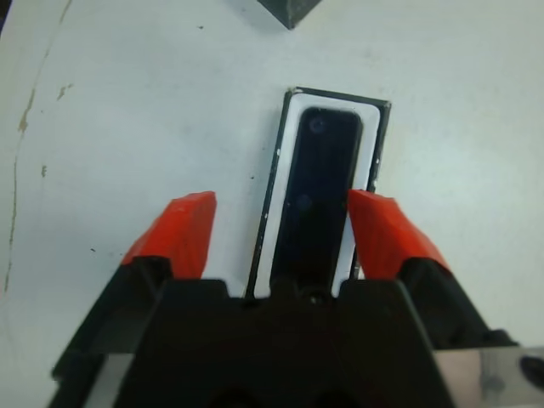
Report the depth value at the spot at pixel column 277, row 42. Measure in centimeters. Looks like 13.6cm.
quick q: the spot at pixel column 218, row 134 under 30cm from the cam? yes
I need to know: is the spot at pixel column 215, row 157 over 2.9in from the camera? yes
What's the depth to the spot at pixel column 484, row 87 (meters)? It's about 0.128m away.
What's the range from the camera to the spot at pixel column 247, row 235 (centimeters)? It's about 13.7cm away.
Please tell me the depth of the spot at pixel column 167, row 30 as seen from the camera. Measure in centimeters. Around 14.1cm.
